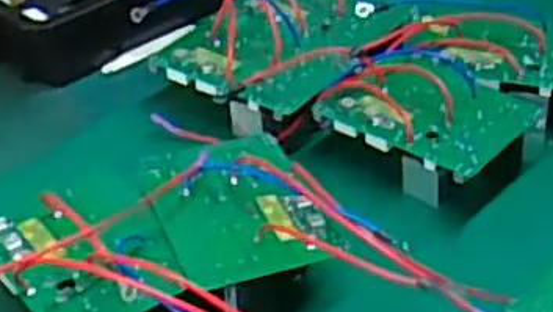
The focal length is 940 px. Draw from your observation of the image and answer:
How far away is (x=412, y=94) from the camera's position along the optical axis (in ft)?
2.518

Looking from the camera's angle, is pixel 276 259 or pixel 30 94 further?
pixel 30 94

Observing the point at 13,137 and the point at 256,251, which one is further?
the point at 13,137

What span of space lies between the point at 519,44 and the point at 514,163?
116 mm

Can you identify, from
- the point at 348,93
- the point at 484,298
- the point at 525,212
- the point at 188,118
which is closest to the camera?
the point at 484,298

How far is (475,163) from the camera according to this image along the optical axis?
688 mm

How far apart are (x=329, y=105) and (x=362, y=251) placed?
0.573 feet

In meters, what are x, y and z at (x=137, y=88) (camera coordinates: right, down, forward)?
(-0.130, -0.063, 0.906)

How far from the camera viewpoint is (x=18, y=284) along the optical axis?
0.623 metres

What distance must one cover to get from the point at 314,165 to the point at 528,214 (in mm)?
198

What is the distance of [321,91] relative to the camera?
77.8 cm

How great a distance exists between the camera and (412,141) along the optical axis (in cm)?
71.6

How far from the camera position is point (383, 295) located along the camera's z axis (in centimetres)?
61.6

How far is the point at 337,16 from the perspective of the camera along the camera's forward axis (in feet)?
2.859

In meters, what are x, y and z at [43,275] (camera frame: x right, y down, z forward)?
(-0.149, 0.077, 0.620)

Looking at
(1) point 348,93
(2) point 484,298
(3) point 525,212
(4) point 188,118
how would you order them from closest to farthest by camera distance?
(2) point 484,298 → (3) point 525,212 → (1) point 348,93 → (4) point 188,118

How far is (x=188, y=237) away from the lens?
64.6 cm

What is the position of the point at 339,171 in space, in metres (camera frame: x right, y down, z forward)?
(0.053, 0.013, 0.792)

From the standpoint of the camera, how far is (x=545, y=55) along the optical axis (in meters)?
0.794

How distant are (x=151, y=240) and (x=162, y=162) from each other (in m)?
0.080

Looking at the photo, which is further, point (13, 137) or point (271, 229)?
point (13, 137)

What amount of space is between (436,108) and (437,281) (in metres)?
0.178

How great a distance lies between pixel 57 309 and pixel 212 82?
27.3cm
